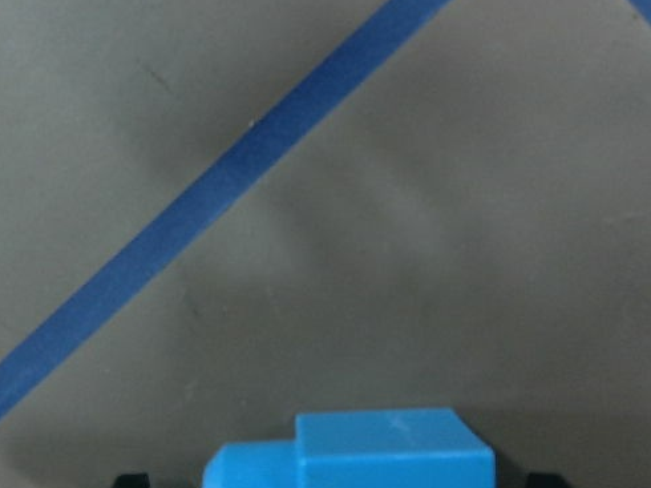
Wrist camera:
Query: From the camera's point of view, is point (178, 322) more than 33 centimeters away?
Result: No
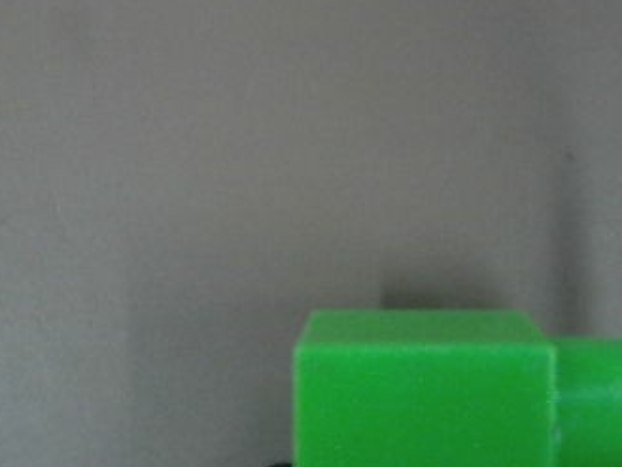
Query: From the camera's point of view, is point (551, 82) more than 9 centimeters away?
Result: Yes
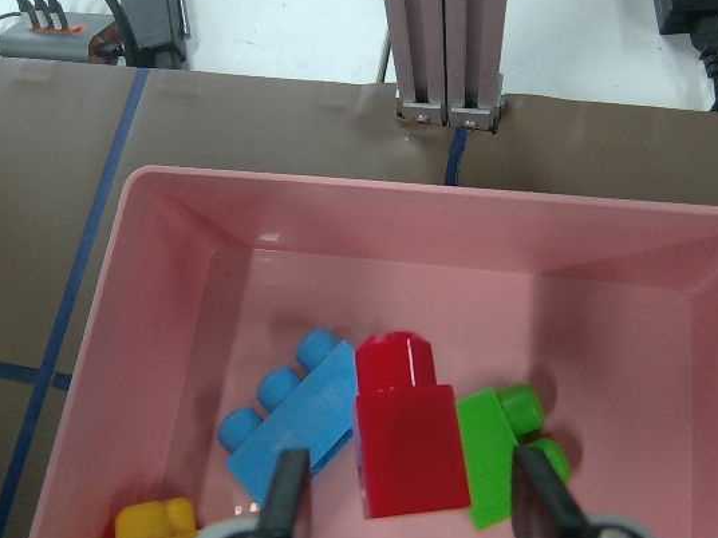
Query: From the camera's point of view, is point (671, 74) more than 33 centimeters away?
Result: Yes
